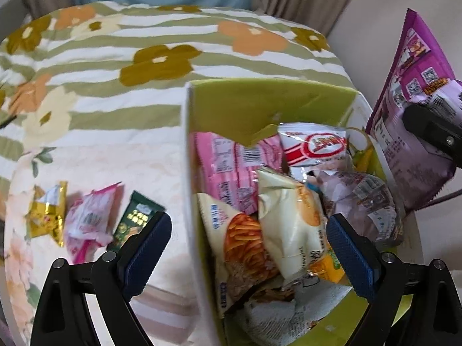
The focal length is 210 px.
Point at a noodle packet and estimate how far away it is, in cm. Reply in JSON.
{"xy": [243, 248], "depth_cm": 18.0}
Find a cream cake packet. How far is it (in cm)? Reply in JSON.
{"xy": [293, 221], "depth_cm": 16.7}
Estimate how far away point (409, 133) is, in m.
0.11
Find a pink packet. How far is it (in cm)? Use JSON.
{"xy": [230, 161], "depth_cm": 22.2}
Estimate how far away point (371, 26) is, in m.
0.75
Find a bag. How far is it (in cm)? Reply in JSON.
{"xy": [416, 141], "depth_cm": 10.8}
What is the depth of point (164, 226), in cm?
9.8
